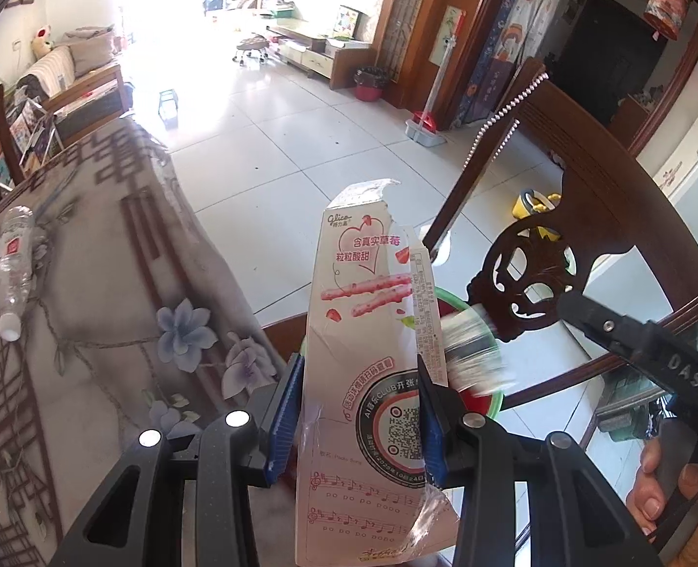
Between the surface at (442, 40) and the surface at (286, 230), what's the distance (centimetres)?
169

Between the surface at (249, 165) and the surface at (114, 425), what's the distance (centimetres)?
150

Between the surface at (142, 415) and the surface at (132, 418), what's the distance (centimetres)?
1

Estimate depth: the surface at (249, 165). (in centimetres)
144

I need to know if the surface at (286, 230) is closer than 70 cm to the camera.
No.

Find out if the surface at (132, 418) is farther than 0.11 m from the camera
Yes.

